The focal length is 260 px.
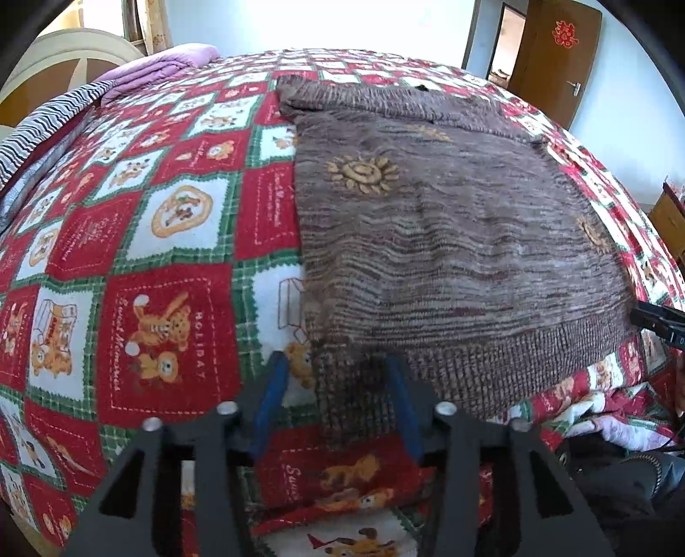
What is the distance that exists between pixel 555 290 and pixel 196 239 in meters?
0.260

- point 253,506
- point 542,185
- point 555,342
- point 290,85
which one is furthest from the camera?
point 290,85

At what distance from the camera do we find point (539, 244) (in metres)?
0.166

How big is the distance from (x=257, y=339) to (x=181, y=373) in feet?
0.147

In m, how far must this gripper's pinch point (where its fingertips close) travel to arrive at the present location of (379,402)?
0.032

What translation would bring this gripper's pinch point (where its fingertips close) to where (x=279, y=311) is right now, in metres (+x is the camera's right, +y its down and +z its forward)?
(-0.028, -0.025, 0.001)

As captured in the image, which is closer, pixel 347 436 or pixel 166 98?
pixel 347 436

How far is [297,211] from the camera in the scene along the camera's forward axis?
0.530 ft

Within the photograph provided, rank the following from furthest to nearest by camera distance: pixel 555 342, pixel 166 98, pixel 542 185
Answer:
pixel 166 98 → pixel 542 185 → pixel 555 342

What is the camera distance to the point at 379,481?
0.100 meters

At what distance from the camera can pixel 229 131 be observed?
9.24 inches

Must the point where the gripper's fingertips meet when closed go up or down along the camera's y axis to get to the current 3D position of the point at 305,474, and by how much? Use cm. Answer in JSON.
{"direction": "down", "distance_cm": 5.0}

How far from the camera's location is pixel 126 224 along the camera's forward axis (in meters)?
0.153

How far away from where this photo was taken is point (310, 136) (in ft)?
0.687

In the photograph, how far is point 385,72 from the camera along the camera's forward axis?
1.621 feet

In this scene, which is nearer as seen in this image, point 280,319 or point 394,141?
point 280,319

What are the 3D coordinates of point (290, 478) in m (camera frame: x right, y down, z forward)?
(-0.021, 0.087, 0.099)

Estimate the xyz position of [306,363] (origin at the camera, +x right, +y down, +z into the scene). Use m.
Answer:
(-0.013, 0.035, 0.122)

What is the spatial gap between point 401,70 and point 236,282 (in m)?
0.774

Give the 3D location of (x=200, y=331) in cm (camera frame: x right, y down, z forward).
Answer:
(-7.0, 2.1, 12.2)

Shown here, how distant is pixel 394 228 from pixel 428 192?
0.043m

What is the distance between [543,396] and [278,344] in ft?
0.554

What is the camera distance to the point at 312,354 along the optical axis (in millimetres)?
123

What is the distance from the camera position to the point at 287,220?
159 millimetres

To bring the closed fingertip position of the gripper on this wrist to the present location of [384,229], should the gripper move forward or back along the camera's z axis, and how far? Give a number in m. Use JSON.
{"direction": "forward", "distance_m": 0.023}

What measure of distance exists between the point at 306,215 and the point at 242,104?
286 millimetres
